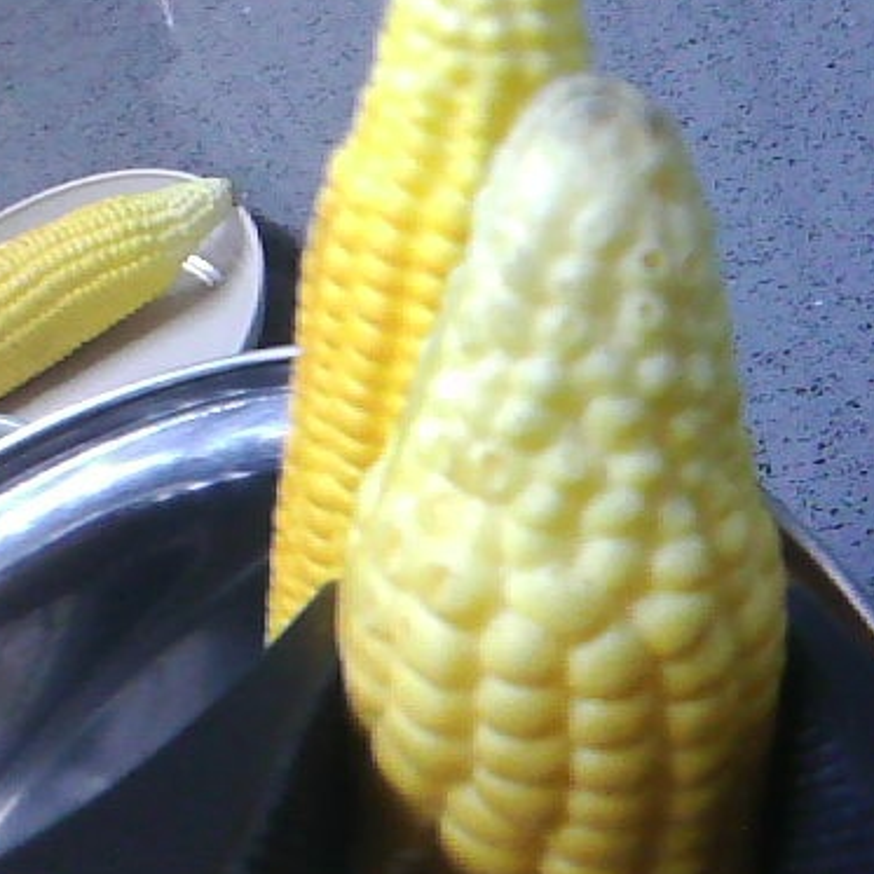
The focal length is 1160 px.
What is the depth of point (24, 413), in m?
0.417
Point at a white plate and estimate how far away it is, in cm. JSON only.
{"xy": [197, 324], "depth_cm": 42.0}
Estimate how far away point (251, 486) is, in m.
0.212
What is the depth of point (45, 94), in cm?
59.9
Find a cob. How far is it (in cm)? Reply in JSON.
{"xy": [561, 586], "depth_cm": 8.4}
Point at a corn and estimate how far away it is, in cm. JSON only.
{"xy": [3, 312], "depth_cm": 40.7}
